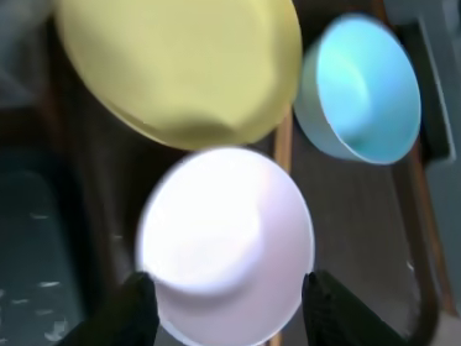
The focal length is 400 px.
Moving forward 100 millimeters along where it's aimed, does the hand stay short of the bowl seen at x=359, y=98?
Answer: Yes
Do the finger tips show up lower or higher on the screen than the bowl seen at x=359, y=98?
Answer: The finger tips are lower in the picture.
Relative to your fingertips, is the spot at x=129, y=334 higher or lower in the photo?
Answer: The spot at x=129, y=334 is lower in the photo.
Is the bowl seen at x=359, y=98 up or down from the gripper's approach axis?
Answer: The gripper should go down.
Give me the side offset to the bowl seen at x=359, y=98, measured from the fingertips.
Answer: 124 millimeters to the right, approximately.
